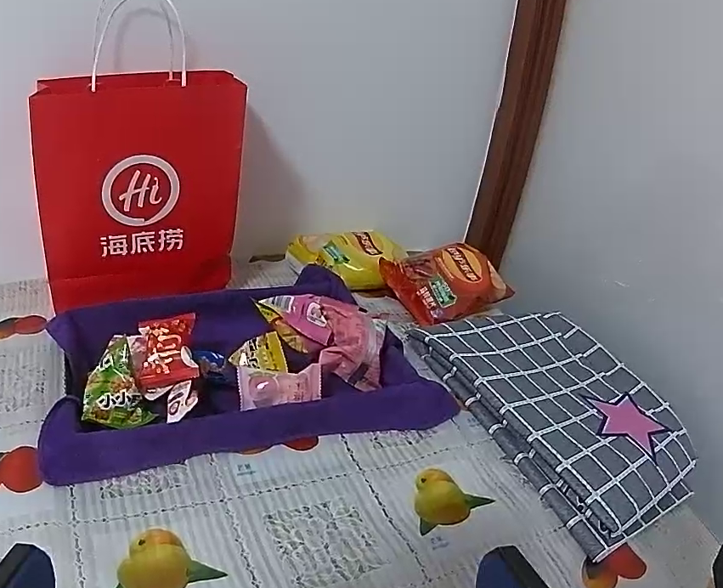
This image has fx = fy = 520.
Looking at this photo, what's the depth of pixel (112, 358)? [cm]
41.4 cm

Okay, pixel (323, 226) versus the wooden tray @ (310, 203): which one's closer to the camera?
The camera can't see the wooden tray from here.

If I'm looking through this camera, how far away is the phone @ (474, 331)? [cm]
This image doesn't seem to have a phone in it.

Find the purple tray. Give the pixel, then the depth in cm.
(105, 455), 36.0 cm

